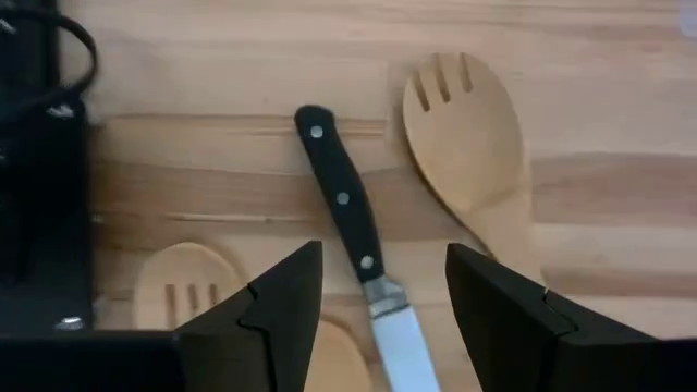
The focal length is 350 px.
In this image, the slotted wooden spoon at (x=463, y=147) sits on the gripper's right.
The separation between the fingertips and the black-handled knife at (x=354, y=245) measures 9 centimetres.
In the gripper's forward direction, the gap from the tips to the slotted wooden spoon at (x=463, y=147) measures 11 centimetres.
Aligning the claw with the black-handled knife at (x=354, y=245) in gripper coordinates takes 1 centimetre to the left and 4 centimetres down.
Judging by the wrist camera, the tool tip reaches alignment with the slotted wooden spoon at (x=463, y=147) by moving up.
